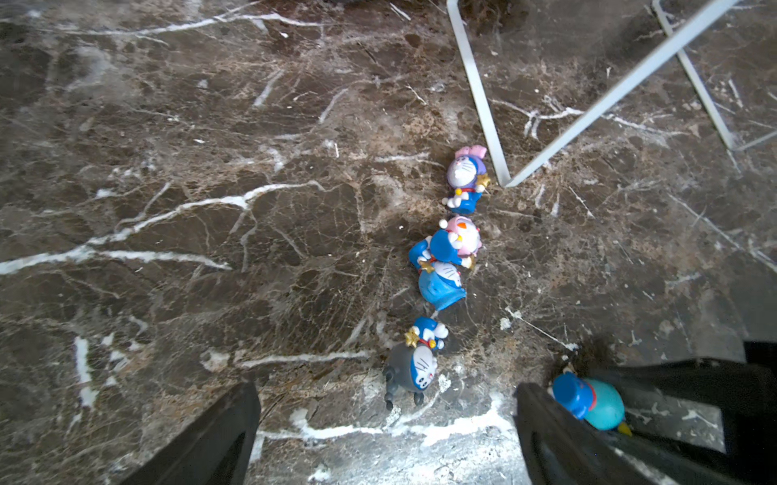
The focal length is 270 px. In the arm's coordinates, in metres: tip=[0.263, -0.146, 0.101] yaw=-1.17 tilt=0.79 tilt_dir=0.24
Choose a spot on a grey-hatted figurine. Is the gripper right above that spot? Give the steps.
Grey-hatted figurine: pixel (413, 364)
Spot straight below the gripper: (364, 366)
Error right in the picture ≈ 0.027 m
Error up in the picture ≈ 0.003 m
Picture right, in the arm's axes = (cos(yaw), sin(yaw)) = (cos(-1.17), sin(-1.17)) = (0.390, -0.921)
Picture up, in the arm's axes = (-sin(yaw), cos(yaw)) = (0.921, 0.390)
Move = error right × picture right + error up × picture up = 0.027 × (0.390, -0.921) + 0.003 × (0.921, 0.390) = (0.013, -0.024) m
Target = tip + move = (0.263, -0.146) + (0.013, -0.024) = (0.276, -0.170) m
Length of the move = √(0.013² + (-0.024)²) = 0.027 m
Lined up (within 0.02 m)? 0.027 ≥ 0.02, so no
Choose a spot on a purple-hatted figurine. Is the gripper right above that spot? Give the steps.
Purple-hatted figurine: pixel (464, 176)
Spot straight below the gripper: (364, 366)
Error right in the picture ≈ 0.072 m
Error up in the picture ≈ 0.127 m
Picture right, in the arm's axes = (cos(yaw), sin(yaw)) = (cos(-1.17), sin(-1.17)) = (0.390, -0.921)
Picture up, in the arm's axes = (-sin(yaw), cos(yaw)) = (0.921, 0.390)
Move = error right × picture right + error up × picture up = 0.072 × (0.390, -0.921) + 0.127 × (0.921, 0.390) = (0.145, -0.017) m
Target = tip + move = (0.263, -0.146) + (0.145, -0.017) = (0.408, -0.163) m
Length of the move = √(0.145² + (-0.017)²) = 0.146 m
Lined up (within 0.02 m)? 0.146 ≥ 0.02, so no
